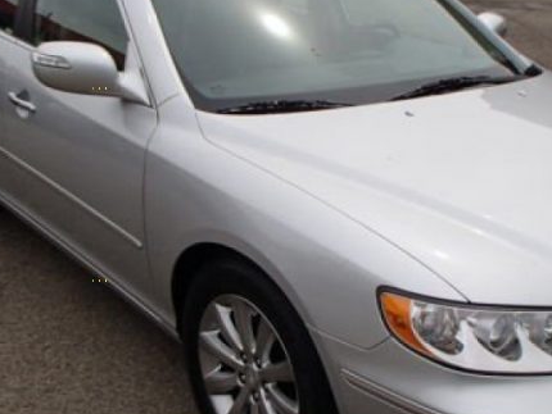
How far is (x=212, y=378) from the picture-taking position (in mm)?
2491

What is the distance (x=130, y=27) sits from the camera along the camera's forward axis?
277cm

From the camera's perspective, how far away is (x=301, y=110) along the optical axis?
101 inches

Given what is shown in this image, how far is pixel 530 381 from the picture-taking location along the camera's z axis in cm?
177

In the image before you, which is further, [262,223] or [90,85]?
[90,85]

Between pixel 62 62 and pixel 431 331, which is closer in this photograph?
pixel 431 331

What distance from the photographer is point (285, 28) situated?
2885mm

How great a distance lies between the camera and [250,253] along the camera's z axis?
2.14 metres

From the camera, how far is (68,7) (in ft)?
10.5

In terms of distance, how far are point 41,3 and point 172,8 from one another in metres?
0.84

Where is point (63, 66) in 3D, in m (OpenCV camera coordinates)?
(-0.67, -0.45, 2.66)

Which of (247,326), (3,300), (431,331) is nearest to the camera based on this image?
(431,331)

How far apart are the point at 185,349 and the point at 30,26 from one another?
1.61m

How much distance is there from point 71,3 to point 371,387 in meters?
2.05

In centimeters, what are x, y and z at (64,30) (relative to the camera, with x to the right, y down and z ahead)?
(-80, -68, 318)

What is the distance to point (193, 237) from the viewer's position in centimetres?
238

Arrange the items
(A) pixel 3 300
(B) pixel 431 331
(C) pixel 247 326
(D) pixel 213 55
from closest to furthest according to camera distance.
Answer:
(B) pixel 431 331 → (C) pixel 247 326 → (D) pixel 213 55 → (A) pixel 3 300

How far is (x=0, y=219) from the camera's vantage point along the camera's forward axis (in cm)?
457

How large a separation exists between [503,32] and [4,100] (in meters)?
2.24

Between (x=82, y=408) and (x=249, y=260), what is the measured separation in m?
1.05

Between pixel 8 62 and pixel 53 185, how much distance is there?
60cm

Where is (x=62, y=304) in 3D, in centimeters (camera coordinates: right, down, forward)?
(-92, 42, 359)

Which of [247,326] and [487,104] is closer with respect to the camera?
[247,326]
